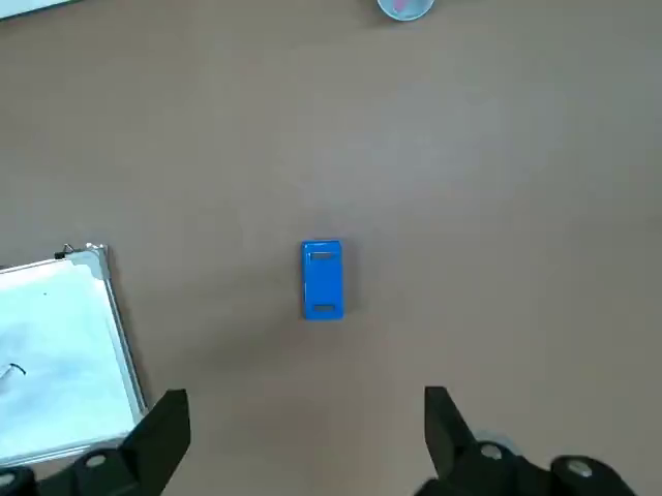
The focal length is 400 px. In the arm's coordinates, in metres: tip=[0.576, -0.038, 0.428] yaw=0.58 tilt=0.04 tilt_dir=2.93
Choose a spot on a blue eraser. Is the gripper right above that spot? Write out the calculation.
Blue eraser: pixel (321, 253)
Where the gripper would land: (334, 264)
Offset right in the image ≈ -0.018 m
Offset up in the image ≈ 0.016 m
Image right, in the arm's axes = (cos(yaw), sin(yaw)) = (cos(0.58), sin(0.58)) = (0.836, 0.548)
Image up, in the arm's axes = (-sin(yaw), cos(yaw)) = (-0.548, 0.836)
Move = offset right * image right + offset up * image up = -0.018 * (0.836, 0.548) + 0.016 * (-0.548, 0.836) = (-0.024, 0.004) m
Target = tip + move = (0.576, -0.038) + (-0.024, 0.004) = (0.552, -0.034) m
Distance to move = sqrt((-0.024)^2 + 0.004^2) = 0.024 m
Lined up (within 0.02 m)? 0.024 >= 0.02, so no
